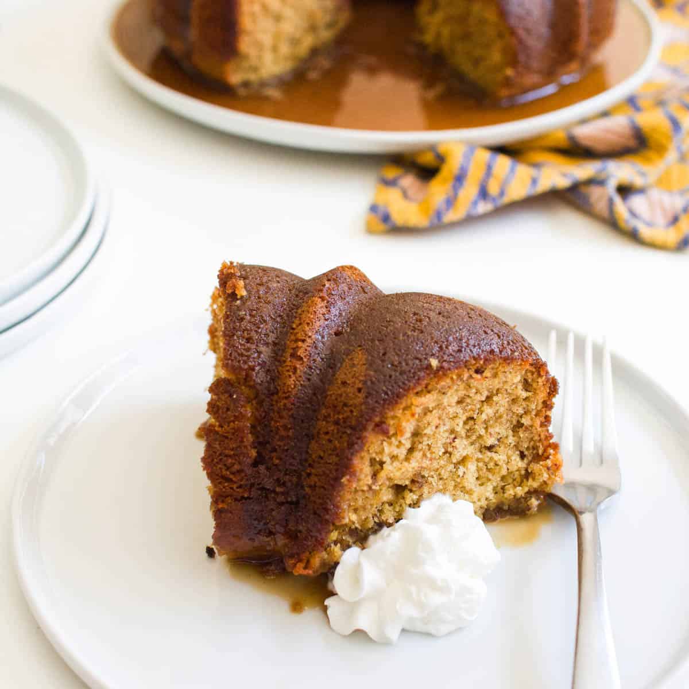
**Let me know the depth of the bundt cake at [361, 412]. Report lengths in inches.**
14.8 inches.

**need width of the bundt cake at [361, 412]
Report lengths in inches.**
3.1 inches.

**Longest visible extent of the whipped cream dollop at [414, 574], in inches?**
2.0 inches.

**Tell me the distance from the camera to the whipped cream dollop at [414, 574]. Report lengths in inches.**
14.7 inches.

